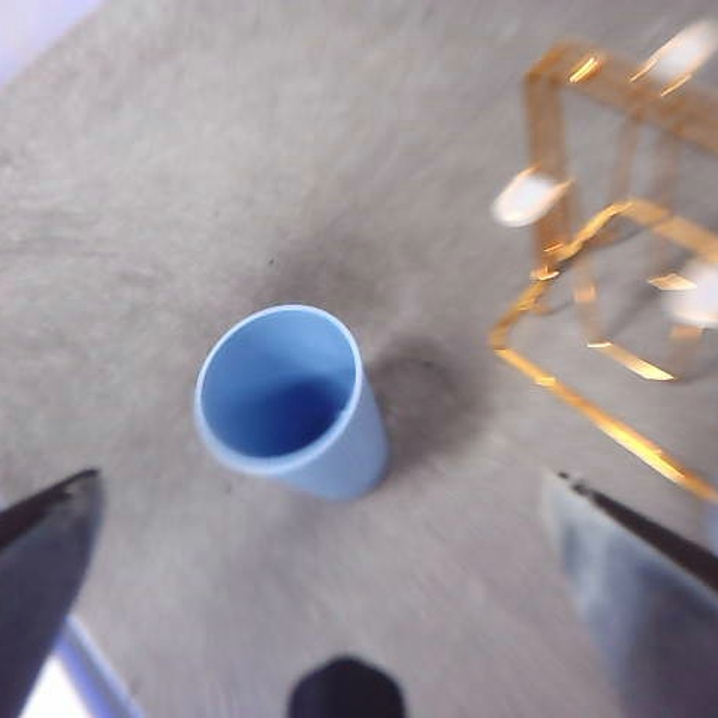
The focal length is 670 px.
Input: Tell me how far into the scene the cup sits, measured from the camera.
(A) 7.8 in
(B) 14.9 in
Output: B
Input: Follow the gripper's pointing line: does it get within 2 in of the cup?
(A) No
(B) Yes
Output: A
